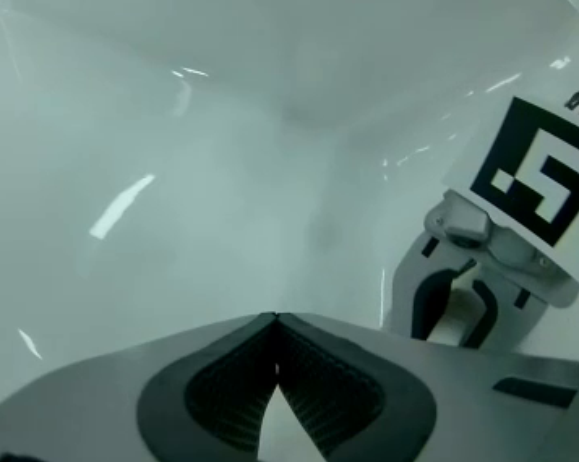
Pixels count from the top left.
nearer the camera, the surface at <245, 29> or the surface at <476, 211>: surface at <476, 211>
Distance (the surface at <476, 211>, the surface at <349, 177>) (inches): 11
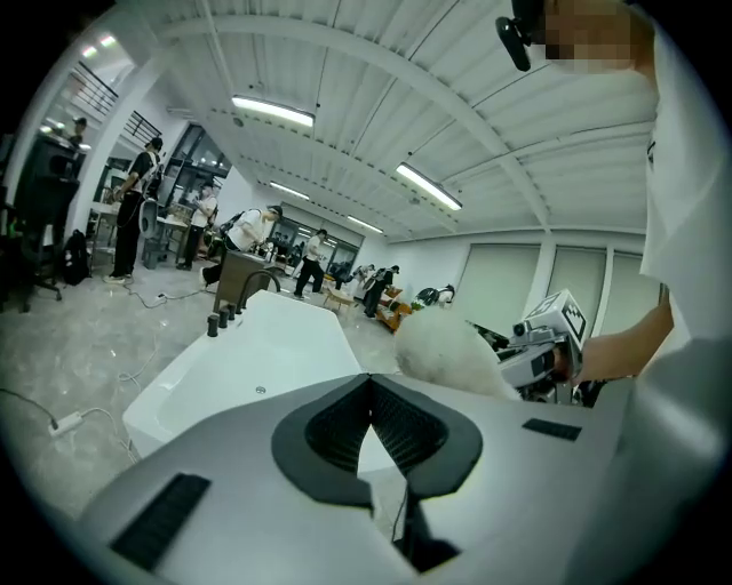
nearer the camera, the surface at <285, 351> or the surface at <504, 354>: surface at <504, 354>
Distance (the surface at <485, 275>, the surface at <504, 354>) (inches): 137
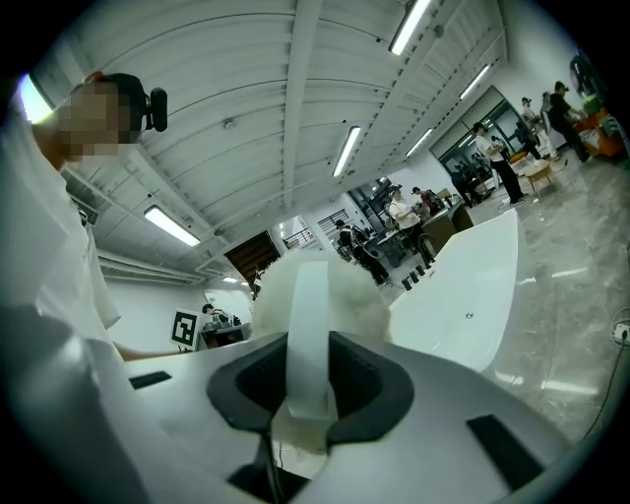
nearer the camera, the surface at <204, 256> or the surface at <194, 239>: surface at <194, 239>
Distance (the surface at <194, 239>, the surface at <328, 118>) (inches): 112
